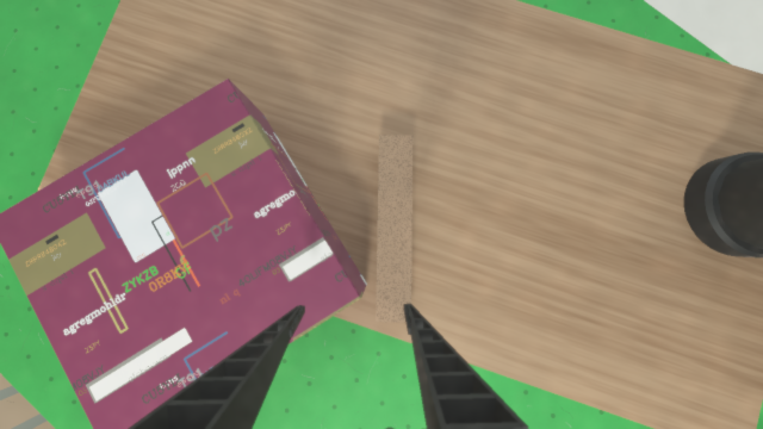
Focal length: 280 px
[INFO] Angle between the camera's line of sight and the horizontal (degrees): 85
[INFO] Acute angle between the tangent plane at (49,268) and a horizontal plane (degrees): 0
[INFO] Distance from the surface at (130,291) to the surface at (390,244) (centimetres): 19
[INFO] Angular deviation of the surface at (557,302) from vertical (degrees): 90
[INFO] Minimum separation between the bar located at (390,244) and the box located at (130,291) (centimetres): 1
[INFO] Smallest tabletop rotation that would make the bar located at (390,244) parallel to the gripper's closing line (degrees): 88
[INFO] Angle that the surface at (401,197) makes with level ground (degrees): 0
